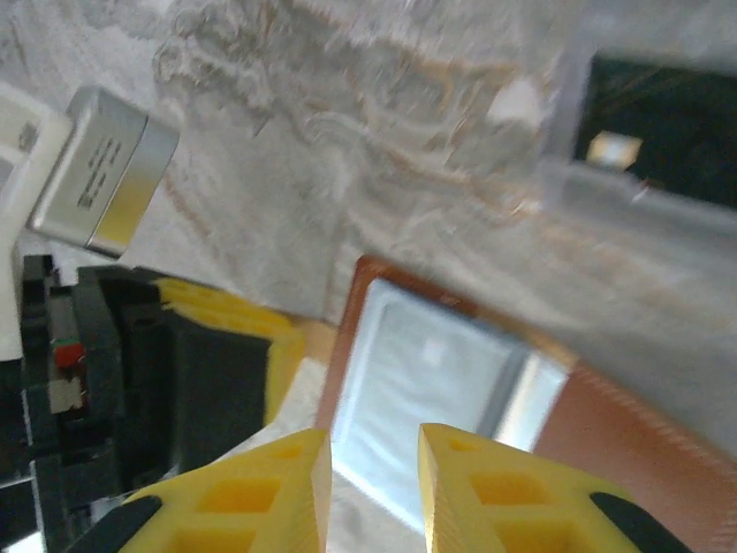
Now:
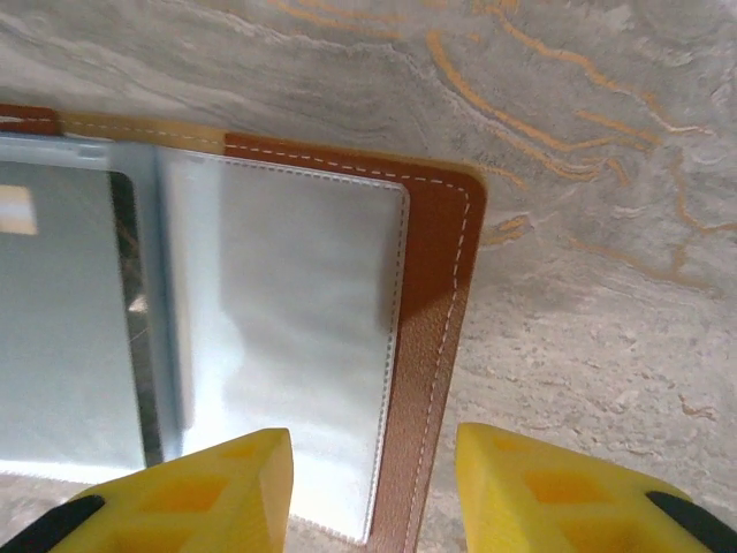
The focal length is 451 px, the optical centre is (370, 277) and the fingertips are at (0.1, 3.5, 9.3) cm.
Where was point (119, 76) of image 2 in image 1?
[514, 296]
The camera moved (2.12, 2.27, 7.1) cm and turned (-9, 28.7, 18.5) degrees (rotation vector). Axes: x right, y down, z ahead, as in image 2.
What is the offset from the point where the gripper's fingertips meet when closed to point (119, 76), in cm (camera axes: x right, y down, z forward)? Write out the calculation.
Match in image 1: (514, 296)
Lens distortion: small
Without the rotation = (514, 296) rotated by (9, -28.7, -18.5) degrees = (273, 216)
Shift in x = 273 - 119 = 154 px
Pixels from centre = 273 - 370 = -97 px
Depth = (focal length * move right - pixels from centre * move ahead) / shift = (451 * 2.12 - (-97) * 7.1) / 154 = (956.12 - (-688.7)) / 154 = 1644.82 / 154 = 10.7 cm
Right of the camera = (x - centre x) * depth / focal length = (119 - 370) * 10.7 / 451 = -6.0 cm
Down from the camera = (y - centre y) * depth / focal length = (76 - 277) * 10.7 / 451 = -4.8 cm
From the fingertips = (right, down, depth) - fingertips = (-6.0, -4.8, 10.7) - (0.1, 3.5, 9.3) = (-6.1, -8.3, 1.4) cm
Would closing now pinch that exact spot? no
